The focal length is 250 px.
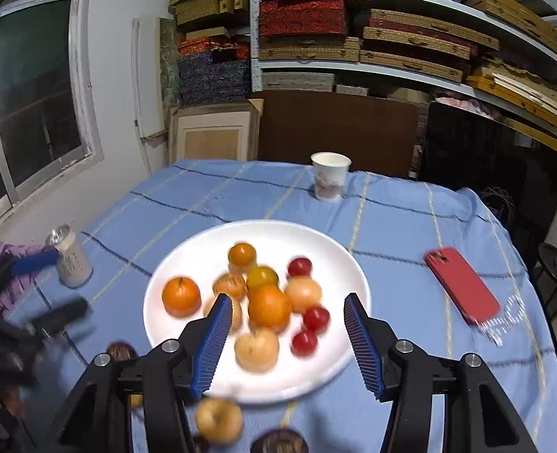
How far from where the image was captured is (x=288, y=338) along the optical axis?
0.240m

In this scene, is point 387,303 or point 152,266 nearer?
point 387,303

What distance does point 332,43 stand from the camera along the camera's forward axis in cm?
94.8

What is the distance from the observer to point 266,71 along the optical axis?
119.3 centimetres

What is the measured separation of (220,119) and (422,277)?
52.55 inches

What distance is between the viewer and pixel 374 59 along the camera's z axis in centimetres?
93.3

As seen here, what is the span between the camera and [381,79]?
1043 mm

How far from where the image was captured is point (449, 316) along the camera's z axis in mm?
247

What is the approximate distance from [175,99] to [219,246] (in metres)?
1.570

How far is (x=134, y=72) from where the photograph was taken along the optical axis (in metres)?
1.078

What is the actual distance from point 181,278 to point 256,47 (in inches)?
52.34

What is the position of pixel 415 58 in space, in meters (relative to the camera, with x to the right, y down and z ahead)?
(0.658, -0.837, 0.861)

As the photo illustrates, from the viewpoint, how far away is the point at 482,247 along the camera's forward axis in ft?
1.099

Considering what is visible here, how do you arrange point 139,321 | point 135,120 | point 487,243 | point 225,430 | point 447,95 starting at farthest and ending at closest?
point 135,120 > point 447,95 > point 487,243 > point 139,321 > point 225,430

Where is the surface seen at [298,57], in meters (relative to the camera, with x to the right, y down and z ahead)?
(0.092, -0.872, 1.050)

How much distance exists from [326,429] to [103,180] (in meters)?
1.517

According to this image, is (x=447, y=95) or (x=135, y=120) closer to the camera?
(x=447, y=95)

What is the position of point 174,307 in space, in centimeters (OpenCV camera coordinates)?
(-11.6, 8.8, 24.6)

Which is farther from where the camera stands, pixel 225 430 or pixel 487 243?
pixel 487 243

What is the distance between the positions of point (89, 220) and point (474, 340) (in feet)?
5.299

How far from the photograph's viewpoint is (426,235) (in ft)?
1.259

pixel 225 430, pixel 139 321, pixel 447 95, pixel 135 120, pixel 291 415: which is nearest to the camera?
pixel 225 430

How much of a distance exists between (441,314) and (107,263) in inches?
20.31
